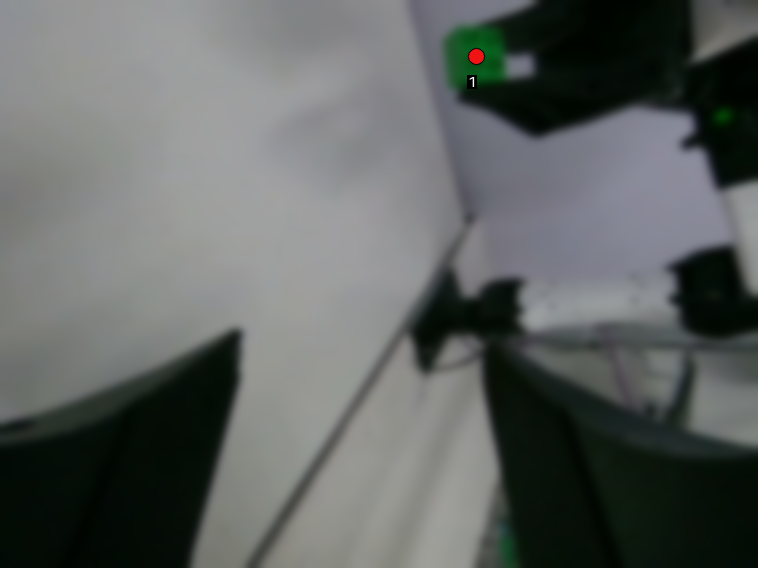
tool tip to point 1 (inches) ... 9
